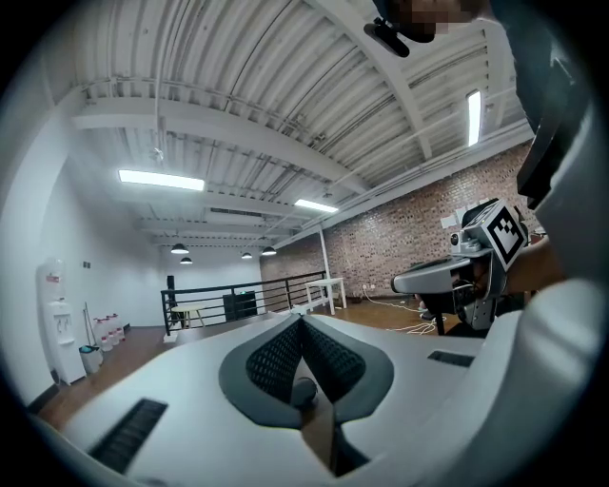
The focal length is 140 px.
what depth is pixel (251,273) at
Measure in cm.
596.8 cm

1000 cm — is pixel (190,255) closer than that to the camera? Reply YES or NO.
YES

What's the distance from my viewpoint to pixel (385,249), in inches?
133.3 in

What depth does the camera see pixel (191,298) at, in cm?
451.9 cm

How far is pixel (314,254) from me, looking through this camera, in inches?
204.9 in

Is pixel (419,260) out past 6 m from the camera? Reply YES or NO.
NO

